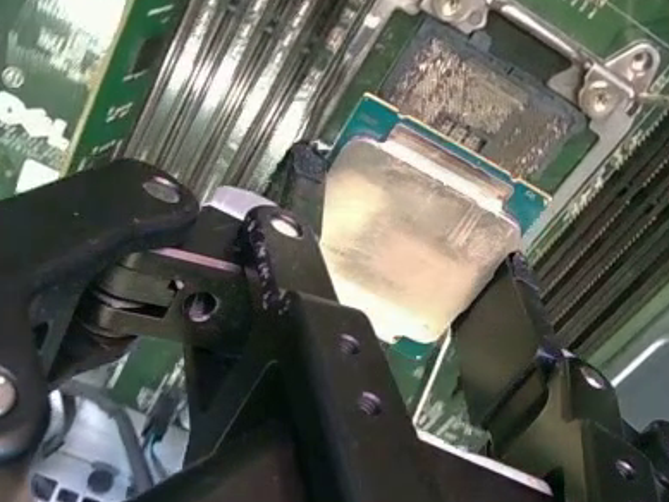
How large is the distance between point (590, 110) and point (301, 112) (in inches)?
2.95

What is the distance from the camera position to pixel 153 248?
0.328 ft

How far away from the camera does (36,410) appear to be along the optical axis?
0.208ft

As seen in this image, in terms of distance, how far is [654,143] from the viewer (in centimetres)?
18.0

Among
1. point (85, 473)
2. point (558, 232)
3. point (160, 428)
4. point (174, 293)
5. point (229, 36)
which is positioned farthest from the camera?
point (85, 473)

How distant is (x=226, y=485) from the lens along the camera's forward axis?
0.220ft

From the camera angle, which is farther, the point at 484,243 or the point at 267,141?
the point at 267,141

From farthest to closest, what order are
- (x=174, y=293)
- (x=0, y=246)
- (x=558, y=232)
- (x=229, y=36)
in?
(x=558, y=232)
(x=229, y=36)
(x=174, y=293)
(x=0, y=246)

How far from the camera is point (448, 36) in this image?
168mm

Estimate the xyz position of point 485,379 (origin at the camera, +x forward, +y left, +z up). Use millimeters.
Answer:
(136, -31, -26)

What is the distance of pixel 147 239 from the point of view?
0.097 metres

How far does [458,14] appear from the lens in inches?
6.41

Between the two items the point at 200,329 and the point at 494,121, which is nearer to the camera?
the point at 200,329

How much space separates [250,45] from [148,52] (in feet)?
0.083

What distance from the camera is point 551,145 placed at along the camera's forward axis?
0.182 m

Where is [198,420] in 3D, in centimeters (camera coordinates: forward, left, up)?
(10.2, 2.0, -2.5)

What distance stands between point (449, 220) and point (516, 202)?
15 mm

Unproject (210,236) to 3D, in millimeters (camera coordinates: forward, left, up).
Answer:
(111, 20, 2)

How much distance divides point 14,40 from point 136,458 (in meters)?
0.132

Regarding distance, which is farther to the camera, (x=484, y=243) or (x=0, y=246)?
(x=484, y=243)

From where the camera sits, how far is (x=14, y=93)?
18.6 cm

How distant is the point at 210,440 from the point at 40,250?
35mm

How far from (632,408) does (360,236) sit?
0.124m
